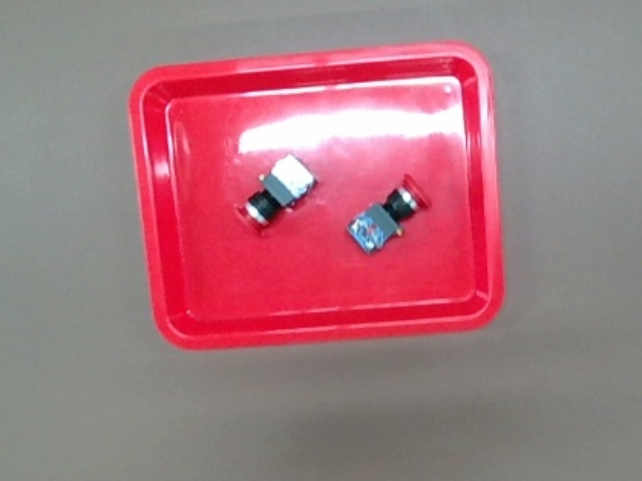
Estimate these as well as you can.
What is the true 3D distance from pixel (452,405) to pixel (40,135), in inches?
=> Approximately 19.0 in.
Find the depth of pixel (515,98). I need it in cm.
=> Looks like 55.7 cm.
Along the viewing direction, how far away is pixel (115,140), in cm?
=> Depth: 60.3 cm.
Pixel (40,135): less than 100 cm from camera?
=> Yes.
